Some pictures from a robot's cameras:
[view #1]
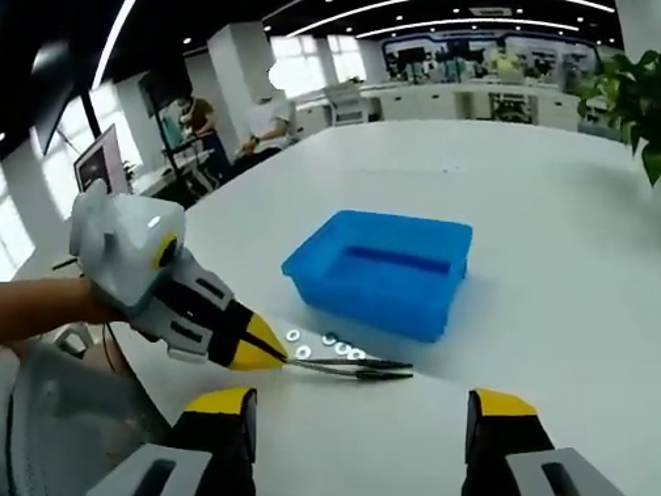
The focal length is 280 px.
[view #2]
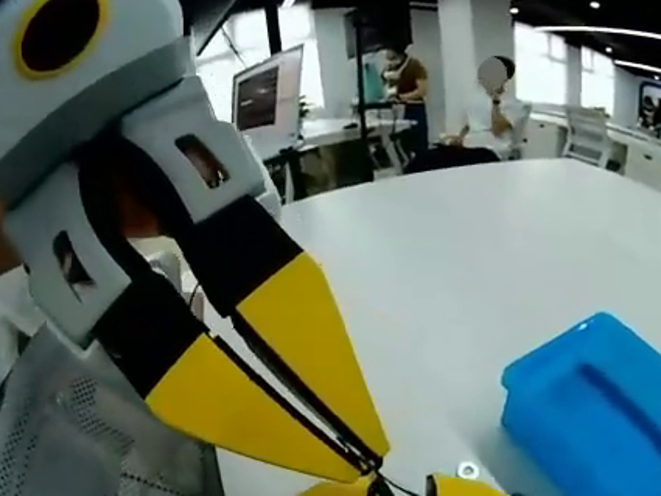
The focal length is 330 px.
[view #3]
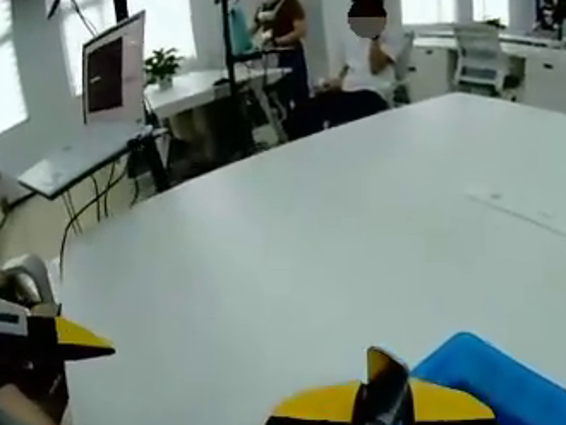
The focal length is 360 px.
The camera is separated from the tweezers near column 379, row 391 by 9 cm.
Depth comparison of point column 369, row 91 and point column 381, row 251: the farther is point column 369, row 91.
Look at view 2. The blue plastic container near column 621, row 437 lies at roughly 13 cm from the camera.
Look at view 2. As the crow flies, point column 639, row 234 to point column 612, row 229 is 6 cm.
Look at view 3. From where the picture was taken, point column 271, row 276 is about 41 cm away.
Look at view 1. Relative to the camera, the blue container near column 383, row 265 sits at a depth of 32 cm.
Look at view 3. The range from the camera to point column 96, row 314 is 41 cm.
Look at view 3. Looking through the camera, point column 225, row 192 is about 64 cm away.
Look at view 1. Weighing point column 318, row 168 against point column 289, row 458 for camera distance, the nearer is point column 289, row 458.
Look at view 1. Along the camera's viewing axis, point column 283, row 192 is 62 cm out.
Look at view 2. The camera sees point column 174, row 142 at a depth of 8 cm.
